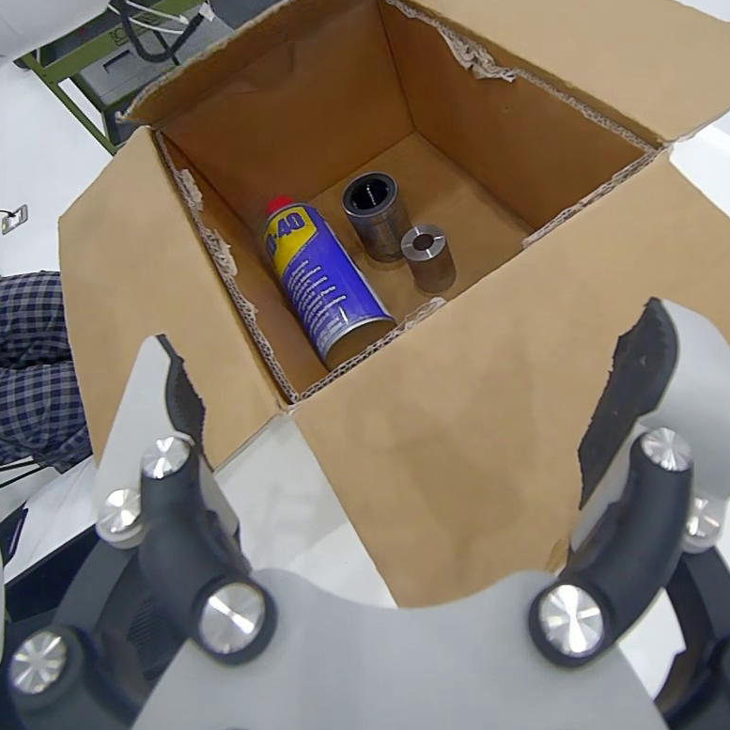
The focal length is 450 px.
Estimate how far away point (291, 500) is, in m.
0.358
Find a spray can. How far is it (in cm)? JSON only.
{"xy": [339, 312], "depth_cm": 33.8}
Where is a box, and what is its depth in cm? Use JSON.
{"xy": [523, 91], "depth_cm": 29.4}
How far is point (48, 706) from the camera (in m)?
0.057
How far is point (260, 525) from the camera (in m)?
0.354
